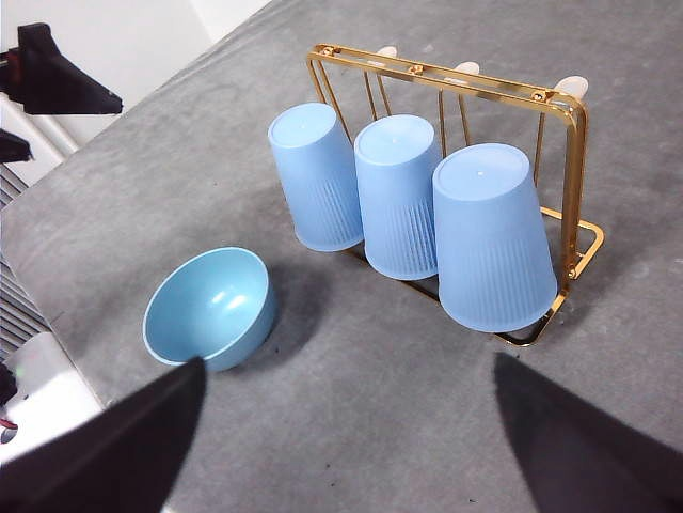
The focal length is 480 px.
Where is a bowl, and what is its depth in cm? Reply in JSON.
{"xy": [211, 310], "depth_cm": 47.2}
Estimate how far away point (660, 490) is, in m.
0.067
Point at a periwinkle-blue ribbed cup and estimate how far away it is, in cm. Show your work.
Pixel: (496, 277)
Edge pixels: (466, 148), (507, 330)
Size in the image = √((507 - 466)² + (330 - 148)²) = 187 px
True size ≈ 12.3 cm
Depth = focal length × true size / size in the image = 480 × 12.3 / 187 = 31.6 cm
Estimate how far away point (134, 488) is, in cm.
9.0
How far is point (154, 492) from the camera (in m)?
0.097
